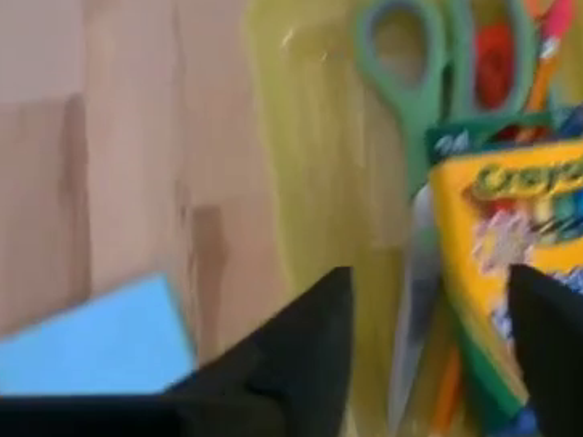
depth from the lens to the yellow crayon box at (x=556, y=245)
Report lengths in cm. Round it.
17 centimetres
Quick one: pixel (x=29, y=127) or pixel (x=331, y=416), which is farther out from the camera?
pixel (x=29, y=127)
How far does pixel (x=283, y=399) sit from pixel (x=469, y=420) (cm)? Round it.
17 centimetres
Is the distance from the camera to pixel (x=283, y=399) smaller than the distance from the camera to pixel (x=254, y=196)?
yes
